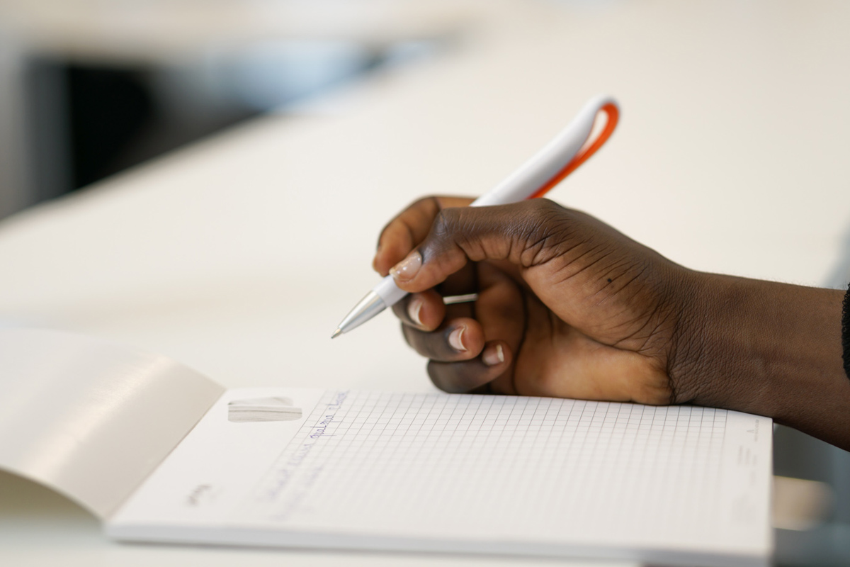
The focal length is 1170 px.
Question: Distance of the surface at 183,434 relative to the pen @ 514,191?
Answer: 145 mm

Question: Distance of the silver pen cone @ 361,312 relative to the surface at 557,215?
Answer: 77 mm

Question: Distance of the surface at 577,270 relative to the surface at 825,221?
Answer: 196 mm

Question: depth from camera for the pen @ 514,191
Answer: 418 mm

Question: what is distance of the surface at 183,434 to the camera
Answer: 360 mm

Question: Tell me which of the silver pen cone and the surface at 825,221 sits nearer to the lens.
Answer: the silver pen cone

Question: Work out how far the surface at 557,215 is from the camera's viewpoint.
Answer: 385 mm

